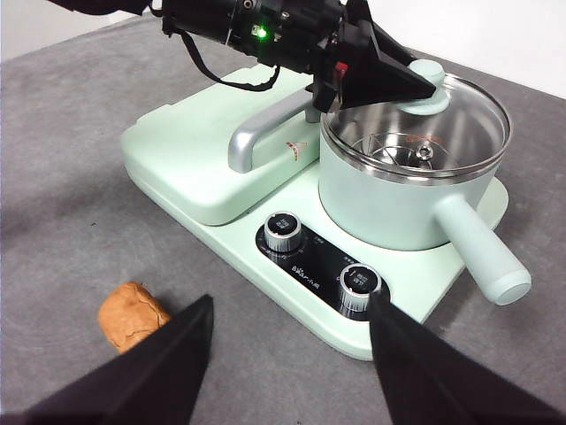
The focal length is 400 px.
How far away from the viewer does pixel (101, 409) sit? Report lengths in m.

about 0.068 metres

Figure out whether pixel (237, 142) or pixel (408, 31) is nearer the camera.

pixel (237, 142)

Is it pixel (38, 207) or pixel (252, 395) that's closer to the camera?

pixel (252, 395)

